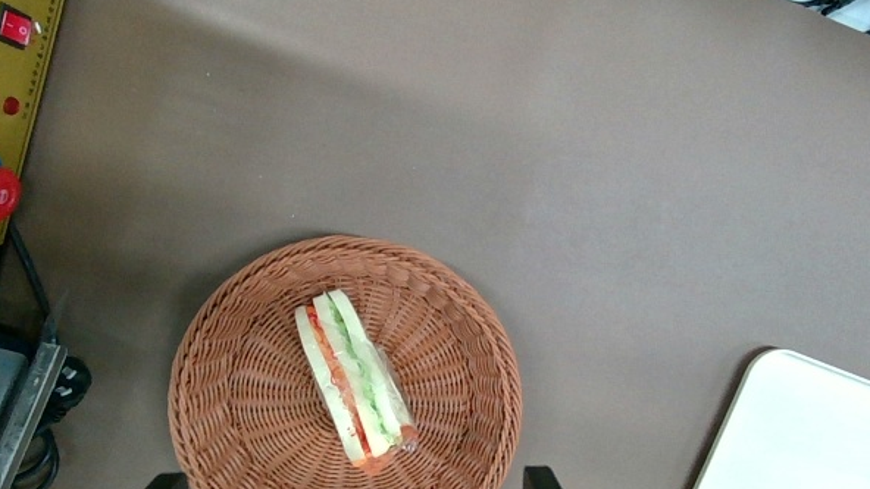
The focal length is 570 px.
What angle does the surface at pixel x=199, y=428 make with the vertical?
30 deg

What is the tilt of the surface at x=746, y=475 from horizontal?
0 deg

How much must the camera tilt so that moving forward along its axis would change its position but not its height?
85 deg

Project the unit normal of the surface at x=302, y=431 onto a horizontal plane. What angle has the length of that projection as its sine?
5 deg

